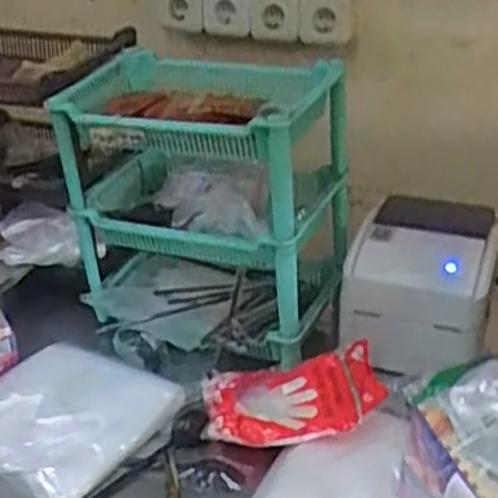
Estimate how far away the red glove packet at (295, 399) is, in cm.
95.7
